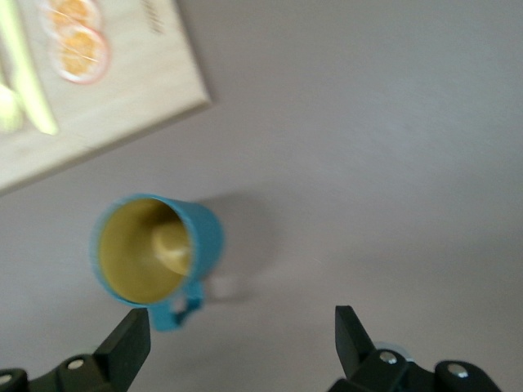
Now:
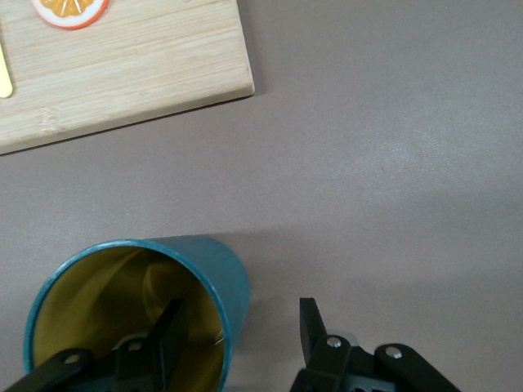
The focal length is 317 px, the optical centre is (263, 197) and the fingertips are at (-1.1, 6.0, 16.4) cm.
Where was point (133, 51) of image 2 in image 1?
[127, 90]
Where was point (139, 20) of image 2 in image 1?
[128, 70]
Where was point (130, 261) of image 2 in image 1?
[144, 221]
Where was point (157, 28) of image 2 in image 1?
[140, 73]
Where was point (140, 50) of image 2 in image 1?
[130, 89]
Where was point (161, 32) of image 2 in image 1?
[142, 75]
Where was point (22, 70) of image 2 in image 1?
[61, 116]
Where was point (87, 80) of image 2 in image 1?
[100, 114]
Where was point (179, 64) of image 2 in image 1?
[156, 94]
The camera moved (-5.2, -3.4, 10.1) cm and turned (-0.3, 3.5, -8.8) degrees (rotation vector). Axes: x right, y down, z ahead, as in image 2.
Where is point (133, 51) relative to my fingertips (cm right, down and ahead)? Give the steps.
Match in image 1: (127, 90)
Lens distortion: small
With the camera's turn undone = (127, 90) rotated by (0.3, -3.5, 8.8) degrees = (122, 64)
Shift in y = 64 − 51 = 13 px
Pixels from centre = 64 − 197 = -133 px
Depth = (focal length × move down − pixels from centre × move ahead) / shift = (317 × (-3.4) − (-133) × 10.1) / 13 = (-1077.8 − (-1343.3)) / 13 = 265.5 / 13 = 20.4 cm
Right of the camera = (x − centre x) × depth / focal length = (133 − 263) × 20.4 / 317 = -8.4 cm
Down from the camera = (y − centre y) × depth / focal length = (51 − 197) × 20.4 / 317 = -9.4 cm
Offset = (right, down, depth) − fingertips = (-8.4, -9.4, 20.4) − (-1.1, 6.0, 16.4) = (-7.3, -15.4, 4.0) cm
Between the fingers? no
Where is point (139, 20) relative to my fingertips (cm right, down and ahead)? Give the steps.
Match in image 1: (128, 70)
Lens distortion: small
With the camera's turn undone = (128, 70) rotated by (0.3, -3.5, 8.8) degrees = (126, 43)
Shift in y = 43 − 20 = 23 px
Pixels from centre = 43 − 197 = -154 px
Depth = (focal length × move down − pixels from centre × move ahead) / shift = (317 × (-3.4) − (-154) × 10.1) / 23 = (-1077.8 − (-1555.4)) / 23 = 477.6 / 23 = 20.8 cm
Right of the camera ≈ -8.3 cm
Down from the camera ≈ -11.7 cm
Offset = (right, down, depth) − fingertips = (-8.3, -11.7, 20.8) − (-1.1, 6.0, 16.4) = (-7.2, -17.7, 4.4) cm
Between the fingers? no
